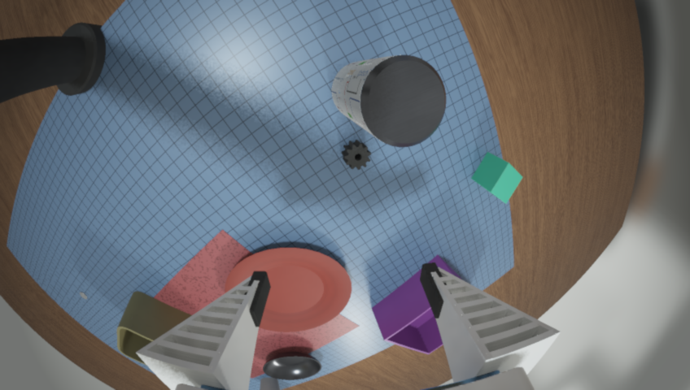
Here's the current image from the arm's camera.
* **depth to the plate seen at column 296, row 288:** 36.9 centimeters
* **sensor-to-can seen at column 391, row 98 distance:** 15.7 centimeters
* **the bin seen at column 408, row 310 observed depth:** 38.1 centimeters
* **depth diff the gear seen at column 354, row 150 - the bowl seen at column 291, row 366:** -20.5 centimeters
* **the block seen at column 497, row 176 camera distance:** 31.0 centimeters
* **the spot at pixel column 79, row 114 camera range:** 18.6 centimeters
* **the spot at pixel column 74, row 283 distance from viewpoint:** 27.8 centimeters
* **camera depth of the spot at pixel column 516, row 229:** 174.2 centimeters
